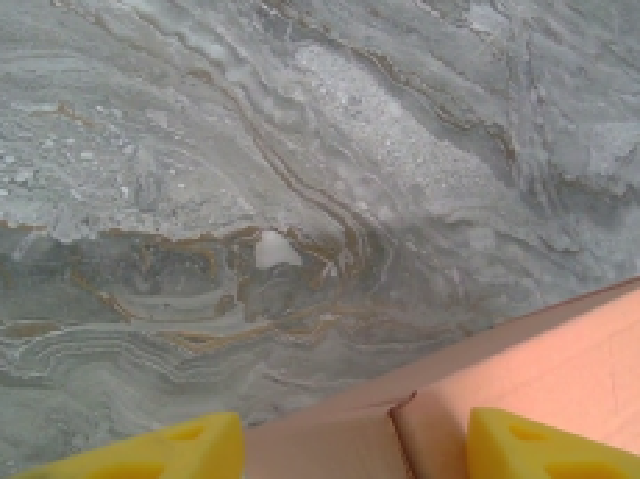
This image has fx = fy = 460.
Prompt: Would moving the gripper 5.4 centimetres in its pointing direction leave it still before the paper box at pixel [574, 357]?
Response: No

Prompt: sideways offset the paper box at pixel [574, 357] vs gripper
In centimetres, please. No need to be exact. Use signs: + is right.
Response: 6

